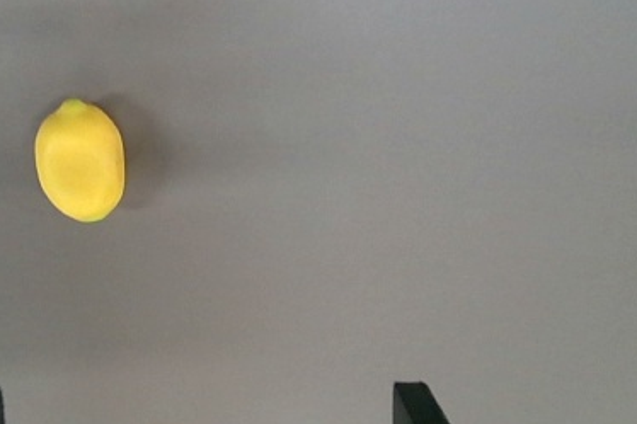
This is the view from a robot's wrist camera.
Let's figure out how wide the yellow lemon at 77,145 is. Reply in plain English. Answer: roughly 5.9 centimeters
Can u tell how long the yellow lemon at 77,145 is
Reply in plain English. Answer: Maybe 8.6 centimeters.
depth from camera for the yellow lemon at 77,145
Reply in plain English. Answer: The depth is 44.8 centimeters.
